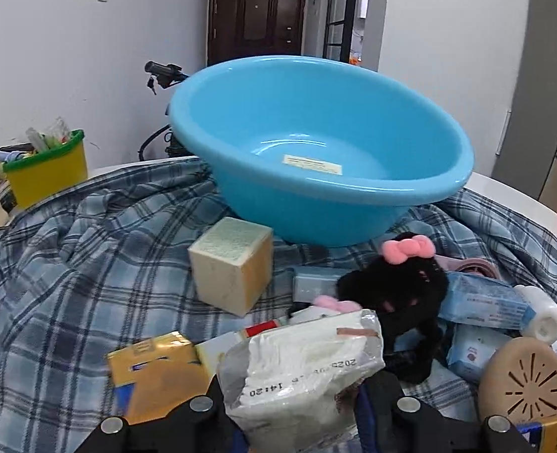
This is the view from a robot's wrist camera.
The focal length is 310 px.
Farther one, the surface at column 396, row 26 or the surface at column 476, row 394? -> the surface at column 396, row 26
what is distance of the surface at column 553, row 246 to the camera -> 292 mm
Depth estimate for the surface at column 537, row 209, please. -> 438 mm
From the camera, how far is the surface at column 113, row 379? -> 164 mm
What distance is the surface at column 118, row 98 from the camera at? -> 1229 mm
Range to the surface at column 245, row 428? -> 69 mm
